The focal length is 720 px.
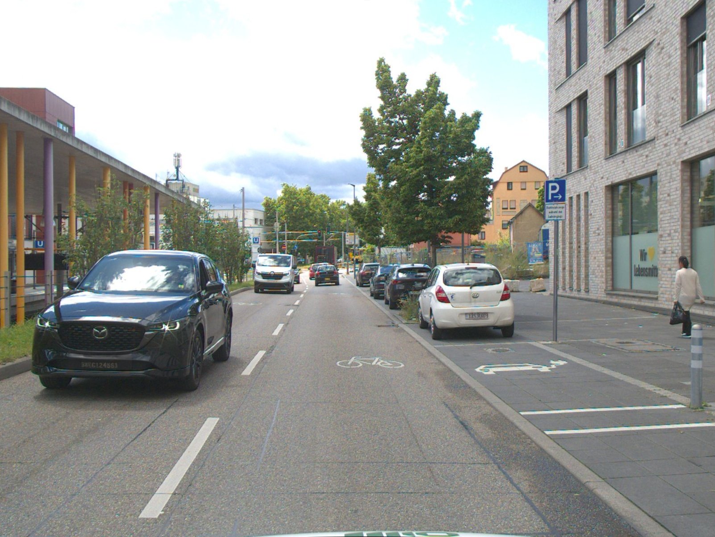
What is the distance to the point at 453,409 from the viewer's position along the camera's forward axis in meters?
8.01

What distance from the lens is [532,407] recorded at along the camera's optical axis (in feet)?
25.6

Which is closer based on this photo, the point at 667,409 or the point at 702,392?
the point at 667,409

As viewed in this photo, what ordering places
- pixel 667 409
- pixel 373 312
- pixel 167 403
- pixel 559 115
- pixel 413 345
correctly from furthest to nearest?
pixel 559 115
pixel 373 312
pixel 413 345
pixel 167 403
pixel 667 409

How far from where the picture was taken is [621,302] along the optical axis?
72.2ft

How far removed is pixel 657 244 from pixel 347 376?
13107 millimetres

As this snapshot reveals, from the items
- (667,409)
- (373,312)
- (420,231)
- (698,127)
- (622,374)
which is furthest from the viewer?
(373,312)

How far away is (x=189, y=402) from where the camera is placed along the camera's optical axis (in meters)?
8.06

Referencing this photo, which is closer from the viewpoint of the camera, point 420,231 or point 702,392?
point 702,392

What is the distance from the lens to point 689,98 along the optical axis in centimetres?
1762

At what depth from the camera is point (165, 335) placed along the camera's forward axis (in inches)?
331

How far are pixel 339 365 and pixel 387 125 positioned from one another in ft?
36.0

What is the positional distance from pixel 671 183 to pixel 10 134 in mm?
19714

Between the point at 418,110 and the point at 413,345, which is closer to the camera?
the point at 413,345

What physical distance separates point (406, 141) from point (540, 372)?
1230 cm

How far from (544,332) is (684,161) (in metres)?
5.93

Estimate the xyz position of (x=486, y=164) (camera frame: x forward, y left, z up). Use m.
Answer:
(20.67, -3.72, 2.83)

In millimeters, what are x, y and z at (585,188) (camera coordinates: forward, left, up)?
(25161, -7970, 2666)

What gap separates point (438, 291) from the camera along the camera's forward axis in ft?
48.9

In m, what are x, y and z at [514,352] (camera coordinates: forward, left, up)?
(12.36, -2.70, -1.37)

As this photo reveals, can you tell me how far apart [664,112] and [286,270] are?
2142cm

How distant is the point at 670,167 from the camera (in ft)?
60.6

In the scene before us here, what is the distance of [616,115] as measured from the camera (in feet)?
75.3
